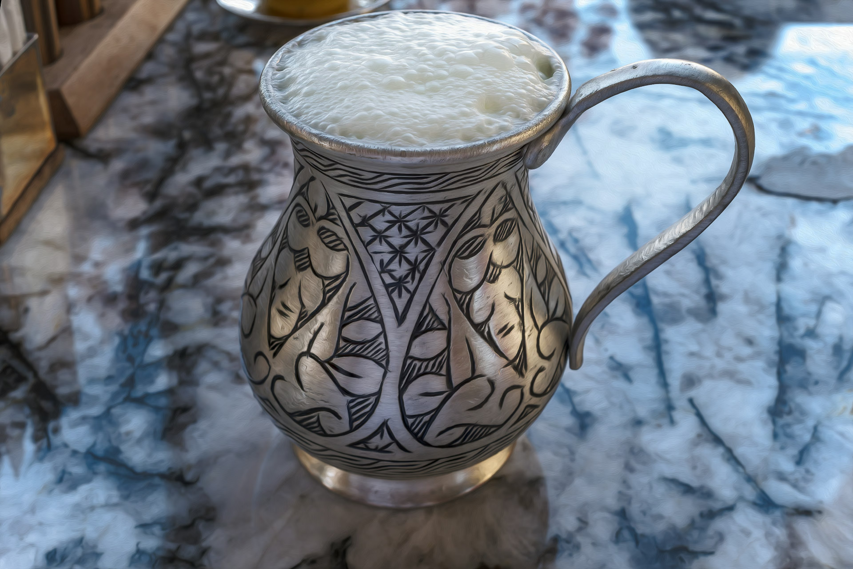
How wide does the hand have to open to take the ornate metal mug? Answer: 12.0 cm.
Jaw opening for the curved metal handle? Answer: 5.5 cm.
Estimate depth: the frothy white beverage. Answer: 31.5 cm.
